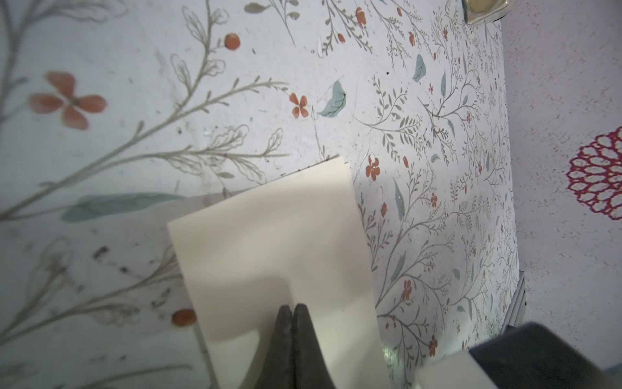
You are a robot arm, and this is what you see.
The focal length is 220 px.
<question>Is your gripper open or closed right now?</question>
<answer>My gripper looks closed, with its dark fingertips together.</answer>
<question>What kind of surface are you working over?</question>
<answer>I'm over a pale surface patterned with leafy branches and small orange-red flowers.</answer>
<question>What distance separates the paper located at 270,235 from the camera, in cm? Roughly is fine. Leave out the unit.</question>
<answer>10</answer>
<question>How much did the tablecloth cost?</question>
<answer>I can't tell from the photo.</answer>
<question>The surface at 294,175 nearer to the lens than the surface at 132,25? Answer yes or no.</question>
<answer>no</answer>
